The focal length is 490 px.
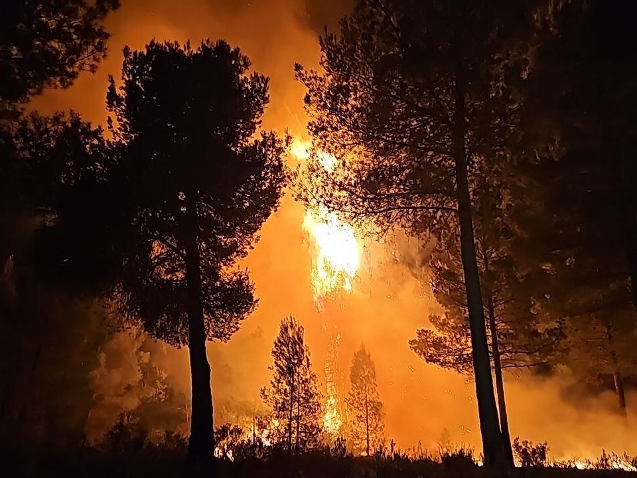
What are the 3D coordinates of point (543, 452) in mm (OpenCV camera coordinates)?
(5273, 4994, 11089)

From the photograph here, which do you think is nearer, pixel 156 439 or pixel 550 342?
pixel 550 342

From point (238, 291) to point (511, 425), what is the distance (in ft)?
77.8

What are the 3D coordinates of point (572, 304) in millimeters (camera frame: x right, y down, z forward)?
(6384, 1641, 11845)

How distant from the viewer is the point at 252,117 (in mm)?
13127

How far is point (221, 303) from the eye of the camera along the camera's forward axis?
12.4 m

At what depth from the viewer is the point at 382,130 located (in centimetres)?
1075

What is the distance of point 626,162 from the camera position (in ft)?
34.6

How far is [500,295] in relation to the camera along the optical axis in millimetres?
16820

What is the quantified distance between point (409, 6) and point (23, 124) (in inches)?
358

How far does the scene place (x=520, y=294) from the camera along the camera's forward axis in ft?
40.2

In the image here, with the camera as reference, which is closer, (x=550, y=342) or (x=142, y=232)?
(x=142, y=232)

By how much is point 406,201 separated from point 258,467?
644 cm

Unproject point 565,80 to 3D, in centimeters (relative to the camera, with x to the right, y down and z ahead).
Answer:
(562, -361, 1077)

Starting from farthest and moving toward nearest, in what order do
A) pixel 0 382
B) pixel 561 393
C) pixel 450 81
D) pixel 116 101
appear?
pixel 561 393 → pixel 0 382 → pixel 116 101 → pixel 450 81

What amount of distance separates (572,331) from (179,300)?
13.7 meters

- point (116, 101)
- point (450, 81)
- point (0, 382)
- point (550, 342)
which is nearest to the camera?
point (450, 81)

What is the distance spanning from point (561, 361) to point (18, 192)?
18545mm

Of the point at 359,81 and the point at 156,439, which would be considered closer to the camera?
the point at 359,81

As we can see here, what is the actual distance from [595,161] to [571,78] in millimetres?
1983

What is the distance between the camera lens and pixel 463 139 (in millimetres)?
10386

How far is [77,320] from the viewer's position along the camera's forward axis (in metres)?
21.4

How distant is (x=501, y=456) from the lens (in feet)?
28.5
